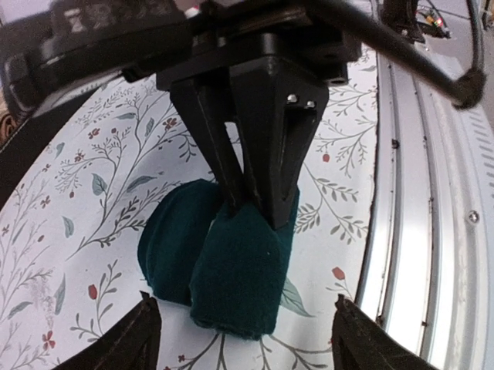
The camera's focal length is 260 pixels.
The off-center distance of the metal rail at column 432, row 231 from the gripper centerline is 121 mm to the right.
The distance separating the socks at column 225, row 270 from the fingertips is 21 mm.
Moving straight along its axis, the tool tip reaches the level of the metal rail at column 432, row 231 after 49 mm.
